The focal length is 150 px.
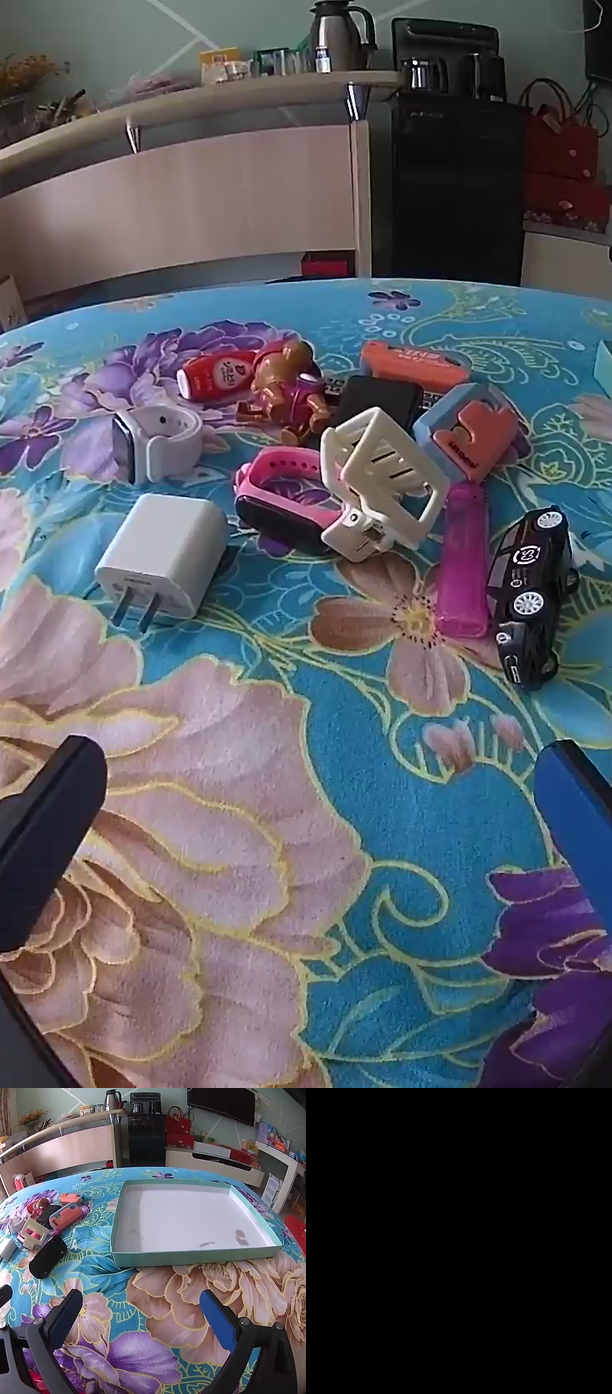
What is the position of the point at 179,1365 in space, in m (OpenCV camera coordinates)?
(0.031, 0.125, 0.105)

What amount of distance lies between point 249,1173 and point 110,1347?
1.93 metres

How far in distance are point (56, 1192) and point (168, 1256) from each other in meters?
0.41

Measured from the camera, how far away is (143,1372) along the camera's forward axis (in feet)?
0.32

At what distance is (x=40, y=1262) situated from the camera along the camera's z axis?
160 millimetres

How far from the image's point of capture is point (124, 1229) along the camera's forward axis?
0.791 ft

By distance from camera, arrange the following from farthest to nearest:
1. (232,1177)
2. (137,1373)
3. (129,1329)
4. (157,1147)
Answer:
(232,1177) > (157,1147) > (129,1329) > (137,1373)

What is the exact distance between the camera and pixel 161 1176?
411 millimetres

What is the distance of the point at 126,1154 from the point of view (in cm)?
138.5

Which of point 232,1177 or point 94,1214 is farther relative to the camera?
point 232,1177

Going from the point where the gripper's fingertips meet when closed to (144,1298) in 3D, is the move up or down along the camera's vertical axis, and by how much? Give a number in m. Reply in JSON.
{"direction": "down", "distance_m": 0.023}

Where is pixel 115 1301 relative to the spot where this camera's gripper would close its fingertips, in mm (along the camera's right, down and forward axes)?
(-33, 26, 29)

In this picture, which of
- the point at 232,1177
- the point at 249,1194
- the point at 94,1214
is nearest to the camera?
the point at 94,1214

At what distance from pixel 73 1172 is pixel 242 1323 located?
1.98 metres

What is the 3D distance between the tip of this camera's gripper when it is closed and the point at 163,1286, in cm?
5.2

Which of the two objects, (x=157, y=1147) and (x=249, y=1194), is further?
(x=157, y=1147)

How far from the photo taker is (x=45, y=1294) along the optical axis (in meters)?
0.15

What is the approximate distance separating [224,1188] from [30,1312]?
49.2 cm

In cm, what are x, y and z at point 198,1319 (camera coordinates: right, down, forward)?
(5.3, 8.8, 14.1)

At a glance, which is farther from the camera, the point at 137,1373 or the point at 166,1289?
the point at 166,1289

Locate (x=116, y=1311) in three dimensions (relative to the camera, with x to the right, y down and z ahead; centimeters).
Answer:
(-4.1, 8.0, 14.6)

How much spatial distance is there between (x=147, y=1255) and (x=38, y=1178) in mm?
1866

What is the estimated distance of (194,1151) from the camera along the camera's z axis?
120.9 cm

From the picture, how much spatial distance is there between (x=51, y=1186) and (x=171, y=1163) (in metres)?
1.16

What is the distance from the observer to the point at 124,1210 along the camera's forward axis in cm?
27.9

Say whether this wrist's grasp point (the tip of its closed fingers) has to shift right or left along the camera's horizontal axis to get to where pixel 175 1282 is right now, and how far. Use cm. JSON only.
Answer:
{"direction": "right", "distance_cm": 3.9}

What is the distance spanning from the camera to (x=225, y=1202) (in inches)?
12.76
